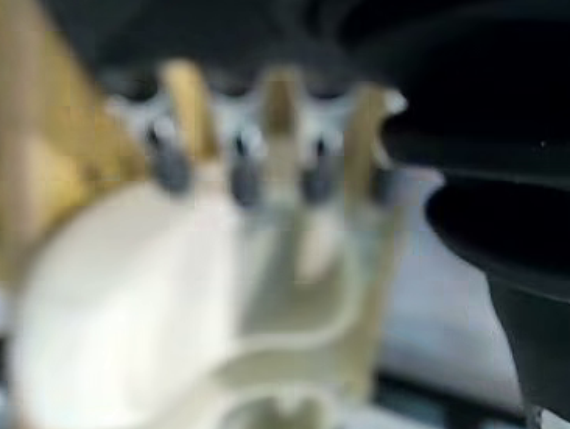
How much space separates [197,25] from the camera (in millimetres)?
90

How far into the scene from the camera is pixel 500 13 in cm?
6.0

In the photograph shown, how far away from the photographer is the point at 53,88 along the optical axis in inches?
5.75

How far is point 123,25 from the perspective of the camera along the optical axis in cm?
9.2

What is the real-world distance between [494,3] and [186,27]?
0.05 metres

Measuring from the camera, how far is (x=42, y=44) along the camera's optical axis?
142 mm

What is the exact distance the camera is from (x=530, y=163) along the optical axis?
0.06 meters

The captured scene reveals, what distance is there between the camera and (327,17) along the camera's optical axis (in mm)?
81

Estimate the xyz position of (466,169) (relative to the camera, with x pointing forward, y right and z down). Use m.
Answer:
(0.070, 0.026, -0.006)

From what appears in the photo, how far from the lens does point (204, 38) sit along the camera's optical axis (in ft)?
0.30

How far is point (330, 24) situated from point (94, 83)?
0.05 metres

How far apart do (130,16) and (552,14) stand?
0.07m

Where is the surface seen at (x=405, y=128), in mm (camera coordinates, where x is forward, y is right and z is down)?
(78, 19, -13)

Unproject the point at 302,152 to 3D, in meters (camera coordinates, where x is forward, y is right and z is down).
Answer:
(0.140, 0.005, -0.017)

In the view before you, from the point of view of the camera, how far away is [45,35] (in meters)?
0.14
